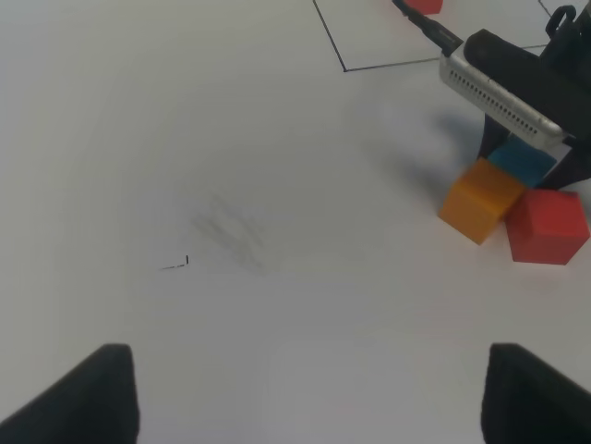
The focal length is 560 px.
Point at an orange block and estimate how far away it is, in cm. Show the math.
Position in the image: (485, 193)
Opposite edges: (455, 229), (503, 171)
Apparent size = sqrt((503 - 455)^2 + (229 - 171)^2) = 75 px
Actual size ≈ 5.2 cm
Distance = focal length * actual size / apparent size = 560 * 5.2 / 75 = 38.8 cm
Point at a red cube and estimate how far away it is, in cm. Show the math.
Position in the image: (547, 222)
Opposite edges: (547, 191), (547, 263)
Apparent size = 263 - 191 = 72 px
Actual size ≈ 5.1 cm
Distance = focal length * actual size / apparent size = 560 * 5.1 / 72 = 39.7 cm
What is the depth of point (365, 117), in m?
0.475
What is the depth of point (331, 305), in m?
0.375
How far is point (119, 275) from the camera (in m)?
0.380
